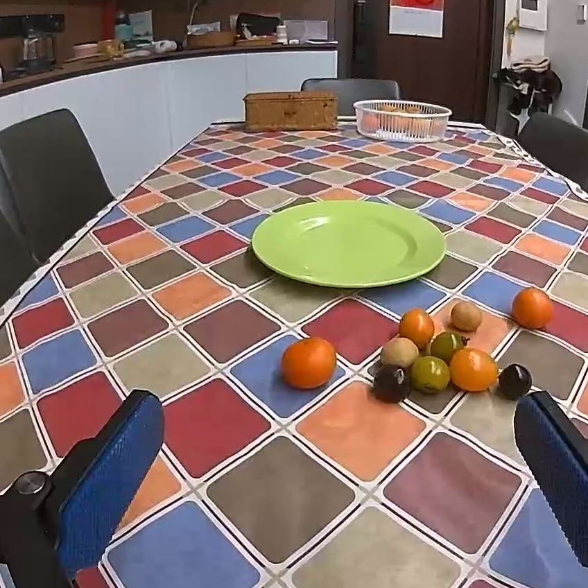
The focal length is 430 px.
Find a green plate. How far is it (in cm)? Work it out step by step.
Pixel: (349, 244)
Endpoints: (252, 244), (444, 244)
Apparent span = 444 − 252 = 192 px
Real span ≈ 21.8 cm
Distance from the camera = focal length × real span ÷ apparent span = 430 × 21.8 ÷ 192 = 48.8 cm
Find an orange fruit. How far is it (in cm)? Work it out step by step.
Pixel: (307, 360)
Endpoints: (281, 363), (335, 363)
Apparent span = 335 − 281 = 54 px
Real span ≈ 3.9 cm
Distance from the camera = focal length × real span ÷ apparent span = 430 × 3.9 ÷ 54 = 31.1 cm
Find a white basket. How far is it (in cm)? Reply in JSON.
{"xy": [380, 119], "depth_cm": 100.8}
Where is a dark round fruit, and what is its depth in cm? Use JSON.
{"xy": [515, 382], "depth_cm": 28.6}
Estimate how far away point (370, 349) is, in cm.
34.7
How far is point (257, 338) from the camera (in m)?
0.36
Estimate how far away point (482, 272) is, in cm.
46.1
